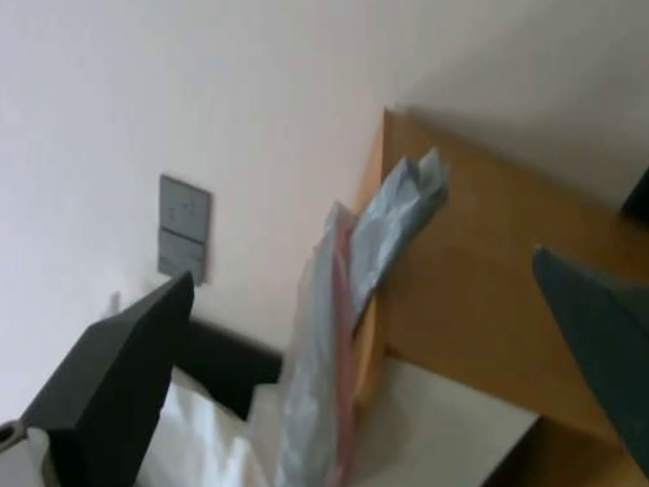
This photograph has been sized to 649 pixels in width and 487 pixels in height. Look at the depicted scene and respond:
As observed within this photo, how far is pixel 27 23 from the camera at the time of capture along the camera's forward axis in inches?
25.06

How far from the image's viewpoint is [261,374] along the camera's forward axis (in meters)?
0.889

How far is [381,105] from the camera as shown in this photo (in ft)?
1.996

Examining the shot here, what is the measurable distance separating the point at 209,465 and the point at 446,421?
18.90 inches

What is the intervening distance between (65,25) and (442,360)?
0.644m

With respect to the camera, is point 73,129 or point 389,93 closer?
point 389,93

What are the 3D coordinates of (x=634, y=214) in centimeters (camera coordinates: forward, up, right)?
(62.1, 3.3, 47.1)

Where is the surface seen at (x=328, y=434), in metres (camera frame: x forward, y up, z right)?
(0.414, -0.140, 0.005)

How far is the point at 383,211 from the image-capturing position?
386 millimetres

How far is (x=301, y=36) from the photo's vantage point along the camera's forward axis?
1.908 ft

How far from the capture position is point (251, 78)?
2.036ft

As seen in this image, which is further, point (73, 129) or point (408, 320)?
point (73, 129)

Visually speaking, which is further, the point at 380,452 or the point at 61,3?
the point at 61,3

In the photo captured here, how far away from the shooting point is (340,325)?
0.410 metres

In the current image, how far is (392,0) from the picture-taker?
54.0 cm

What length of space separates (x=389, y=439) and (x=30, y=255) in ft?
2.669

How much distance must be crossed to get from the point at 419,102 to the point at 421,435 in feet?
1.147

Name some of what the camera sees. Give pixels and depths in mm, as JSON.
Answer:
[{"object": "bag", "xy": [322, 367], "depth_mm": 405}]
